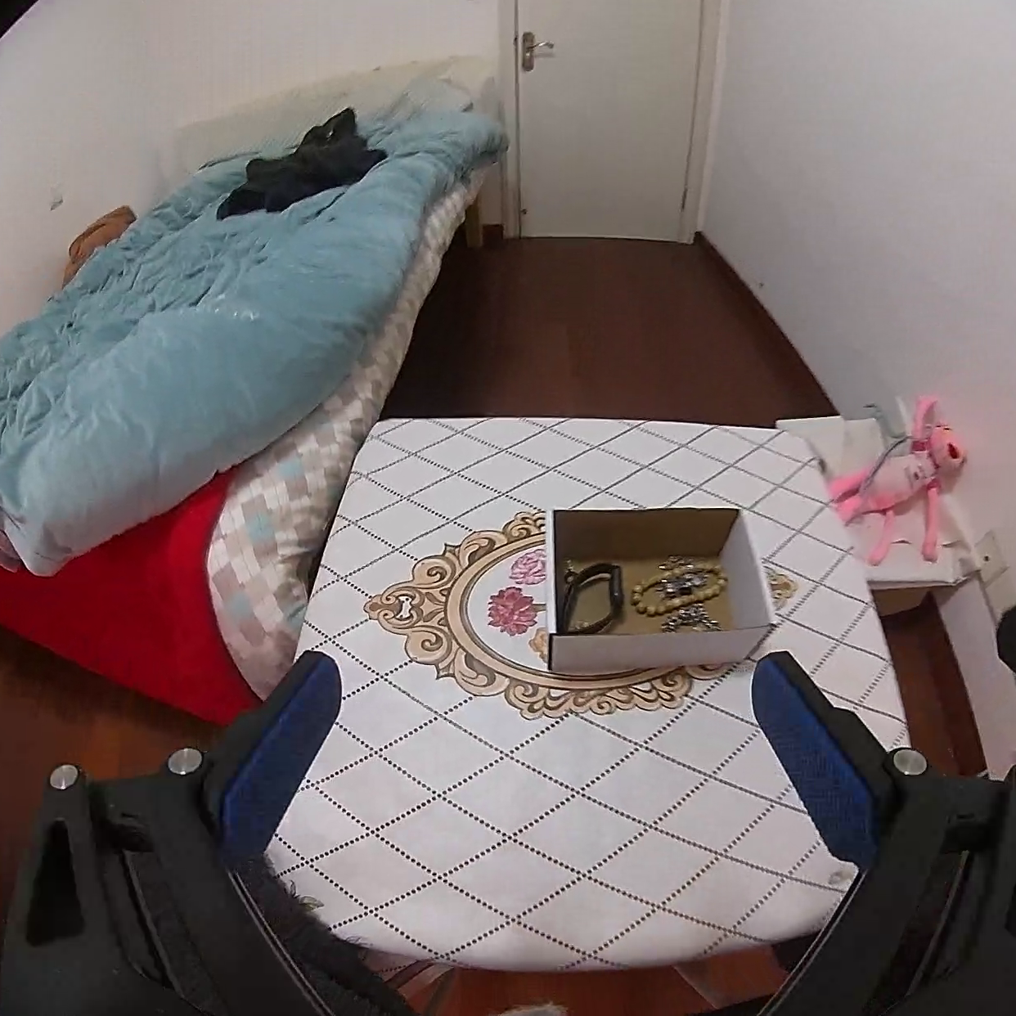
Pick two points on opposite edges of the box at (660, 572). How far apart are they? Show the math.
Physical span ≈ 13.7 cm
Edges: (659, 509), (662, 668)
Span in the image = √((662 − 659)² + (668 − 509)²) = 159 px
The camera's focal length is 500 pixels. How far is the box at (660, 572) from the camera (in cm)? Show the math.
Distance = focal length × physical span ÷ span in the image = 500 × 13.7 ÷ 159 = 43.1 cm
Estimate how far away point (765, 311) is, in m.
1.590
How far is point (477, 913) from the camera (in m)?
0.273
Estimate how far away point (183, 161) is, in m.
1.463
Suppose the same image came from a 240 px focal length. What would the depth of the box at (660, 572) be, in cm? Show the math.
Distance = focal length × physical span ÷ span in the image = 240 × 13.7 ÷ 159 = 20.7 cm
